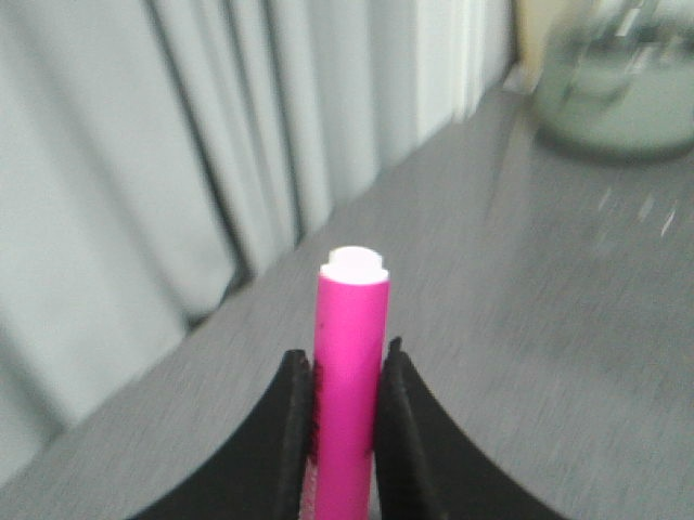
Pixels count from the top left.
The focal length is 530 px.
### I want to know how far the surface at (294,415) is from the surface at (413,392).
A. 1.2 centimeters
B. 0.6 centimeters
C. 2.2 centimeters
C

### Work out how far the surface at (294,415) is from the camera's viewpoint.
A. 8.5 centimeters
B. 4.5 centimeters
A

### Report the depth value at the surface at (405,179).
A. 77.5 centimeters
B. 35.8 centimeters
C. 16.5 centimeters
A

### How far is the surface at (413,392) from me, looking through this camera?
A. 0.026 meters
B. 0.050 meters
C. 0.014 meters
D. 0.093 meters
D

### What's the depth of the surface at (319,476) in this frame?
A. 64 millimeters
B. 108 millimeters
B

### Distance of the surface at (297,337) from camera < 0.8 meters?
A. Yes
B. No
A

